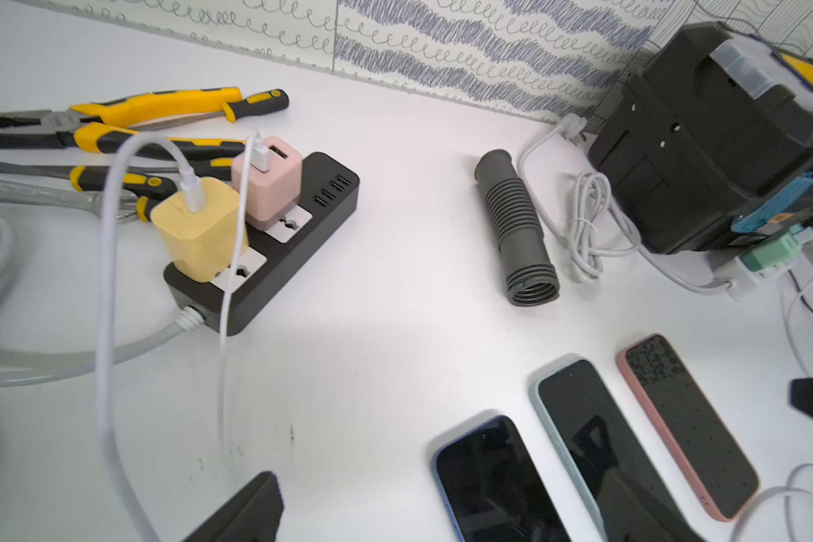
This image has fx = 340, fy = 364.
1. Tell me the sideways distance I'd have to cover to line up with the phone at (x=716, y=467). Give it in mm.
Right by 241 mm
2. You're looking through the wrist camera. How would you move to aim straight at the black power strip at (x=331, y=184), in mm?
Left by 93 mm, up by 37 mm
3. how much the gripper must go left-right, up-down and front-back for touching the plug at (x=274, y=184), in mm?
Left by 106 mm, up by 50 mm, forward by 161 mm
4. Robot self-check: advance 200 mm in gripper direction; still short of the phone at (x=716, y=467)?
No
5. How far across, left or right, is the black ribbed hose at (x=530, y=273) from the jaws, in mm?
Right by 79 mm
6. Robot self-check: advance 500 mm in gripper direction; still short of the black power strip at (x=331, y=184)?
No
